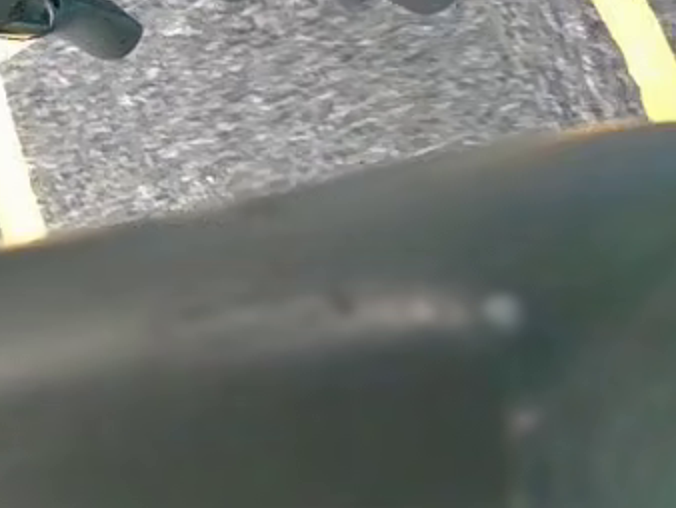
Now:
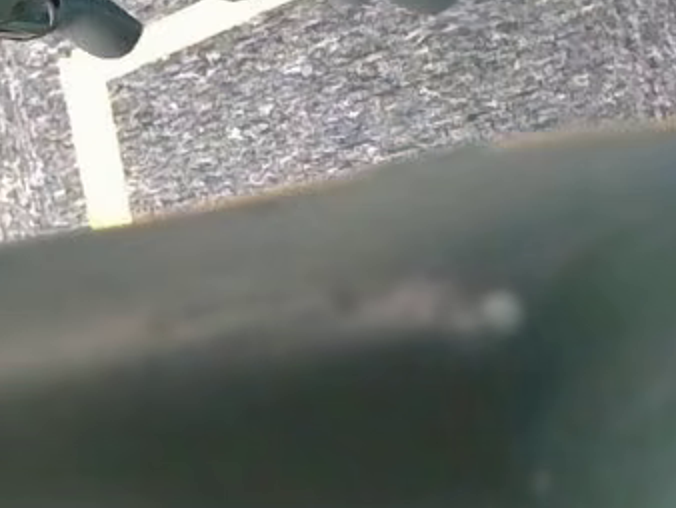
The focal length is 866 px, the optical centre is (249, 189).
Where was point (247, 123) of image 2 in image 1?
[135, 88]
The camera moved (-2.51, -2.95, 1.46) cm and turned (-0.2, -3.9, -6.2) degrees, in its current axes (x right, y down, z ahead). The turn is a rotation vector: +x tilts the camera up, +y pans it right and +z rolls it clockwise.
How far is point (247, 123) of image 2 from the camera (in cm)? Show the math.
Same point in image 1: (135, 88)
Lens distortion: small
Without the rotation = (135, 88) rotated by (0.2, 3.9, 6.2) degrees = (206, 77)
Parallax in y = 77 - 123 = -46 px
Pixels from centre = 77 - 189 = -112 px
Depth = (focal length × move down - pixels from centre × move ahead) / parallax = (866 × (-2.95) - (-112) × 1.46) / (-46) = (-2554.7 - (-163.52)) / (-46) = -2391.18 / (-46) = 52.0 cm
